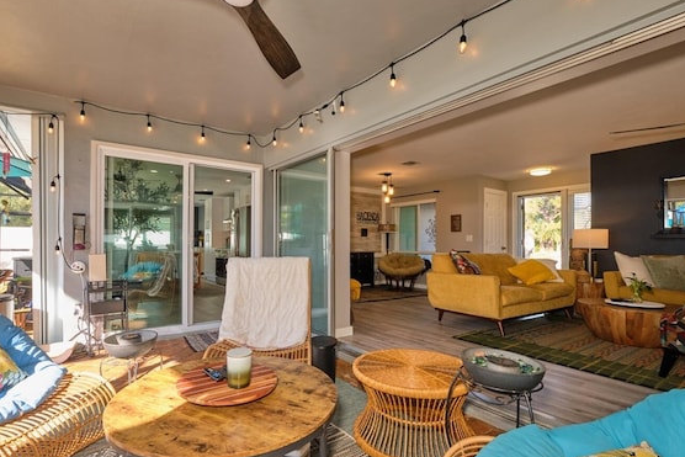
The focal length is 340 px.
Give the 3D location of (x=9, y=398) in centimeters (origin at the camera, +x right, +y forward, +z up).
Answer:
(-158, 150, -80)

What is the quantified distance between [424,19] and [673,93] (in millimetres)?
2817

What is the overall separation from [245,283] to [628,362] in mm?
3342

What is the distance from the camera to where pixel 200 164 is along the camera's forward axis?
448 cm

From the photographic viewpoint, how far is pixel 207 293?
195 inches

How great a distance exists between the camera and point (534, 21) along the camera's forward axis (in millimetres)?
2087

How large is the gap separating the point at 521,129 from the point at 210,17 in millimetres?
3910

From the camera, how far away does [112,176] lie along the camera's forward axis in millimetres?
3893

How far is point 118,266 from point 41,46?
2.31 meters

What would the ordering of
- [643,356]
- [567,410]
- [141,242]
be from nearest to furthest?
[567,410], [643,356], [141,242]

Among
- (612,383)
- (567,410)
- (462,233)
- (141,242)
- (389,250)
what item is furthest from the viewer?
(389,250)

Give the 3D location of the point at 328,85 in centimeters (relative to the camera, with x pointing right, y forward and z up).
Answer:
(-15, 341, 142)

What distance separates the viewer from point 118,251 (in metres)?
3.88

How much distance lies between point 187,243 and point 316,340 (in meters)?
2.49

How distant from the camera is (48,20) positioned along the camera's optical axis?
90.1 inches

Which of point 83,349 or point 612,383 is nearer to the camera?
point 612,383

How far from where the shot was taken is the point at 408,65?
285 cm

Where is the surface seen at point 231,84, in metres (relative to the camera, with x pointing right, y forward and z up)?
(-1.12, 3.36, 1.43)

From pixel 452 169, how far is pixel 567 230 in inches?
105

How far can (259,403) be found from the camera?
1.25 m

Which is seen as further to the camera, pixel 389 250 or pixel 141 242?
pixel 389 250

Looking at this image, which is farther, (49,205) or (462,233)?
(462,233)

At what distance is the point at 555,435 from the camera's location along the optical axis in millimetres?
1054
